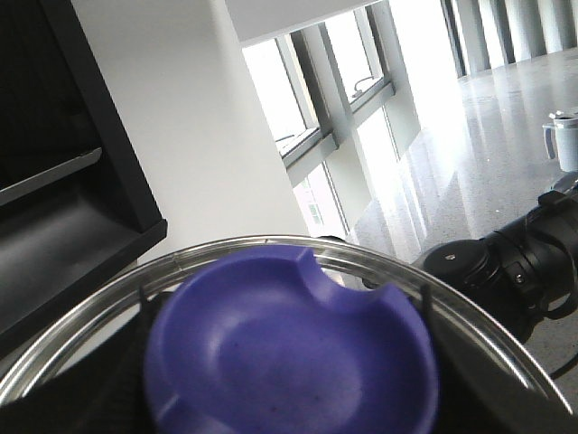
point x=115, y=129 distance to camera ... 48 centimeters
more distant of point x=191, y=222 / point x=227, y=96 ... point x=227, y=96
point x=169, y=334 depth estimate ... 9 centimeters
